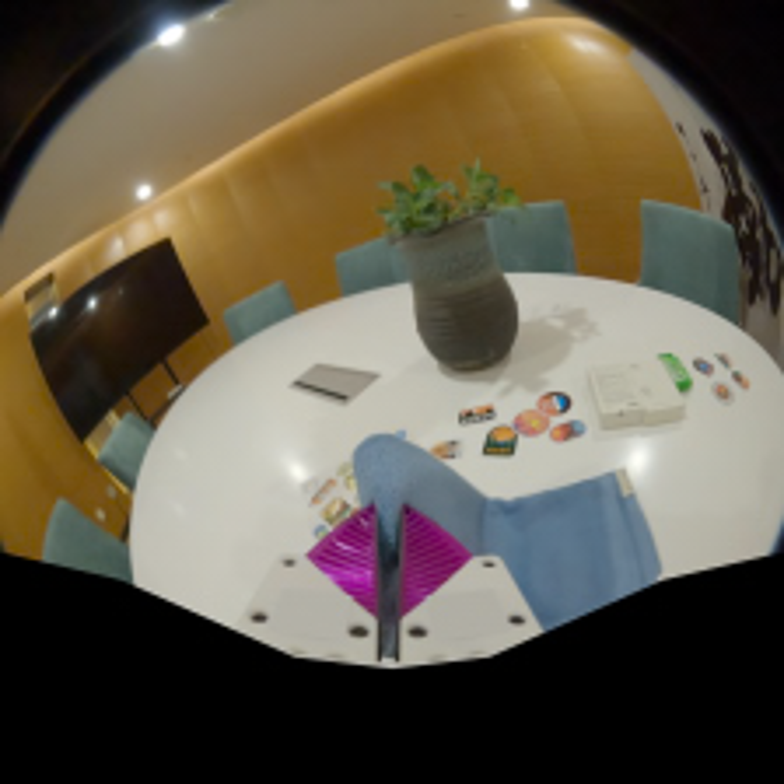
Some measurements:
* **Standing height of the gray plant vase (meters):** 0.267
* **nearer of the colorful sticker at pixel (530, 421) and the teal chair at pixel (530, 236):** colorful sticker
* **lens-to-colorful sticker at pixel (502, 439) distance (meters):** 0.422
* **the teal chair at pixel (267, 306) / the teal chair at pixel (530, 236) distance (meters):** 1.615
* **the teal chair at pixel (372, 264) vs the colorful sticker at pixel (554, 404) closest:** colorful sticker
